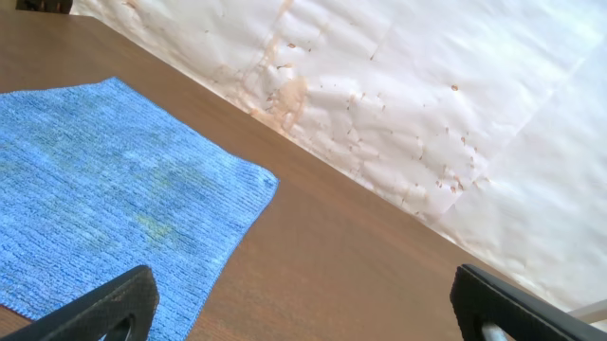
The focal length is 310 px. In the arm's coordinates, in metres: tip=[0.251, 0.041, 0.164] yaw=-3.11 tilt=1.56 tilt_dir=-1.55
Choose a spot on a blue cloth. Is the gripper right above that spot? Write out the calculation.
Blue cloth: at (95, 189)
Where the gripper would land: below the image
Error right in the image ≈ -0.142 m
Error up in the image ≈ 0.173 m
Image right, in the arm's axes = (cos(yaw), sin(yaw)) = (cos(-3.11), sin(-3.11)) = (-1.000, -0.032)
Image up, in the arm's axes = (-sin(yaw), cos(yaw)) = (0.032, -1.000)
Move = error right × image right + error up × image up = -0.142 × (-1.000, -0.032) + 0.173 × (0.032, -1.000) = (0.148, -0.168) m
Target = tip + move = (0.251, 0.041) + (0.148, -0.168) = (0.399, -0.127) m
Length of the move = √(0.148² + (-0.168)²) = 0.224 m
Lined up (within 0.02 m)? 0.224 ≥ 0.02, so no
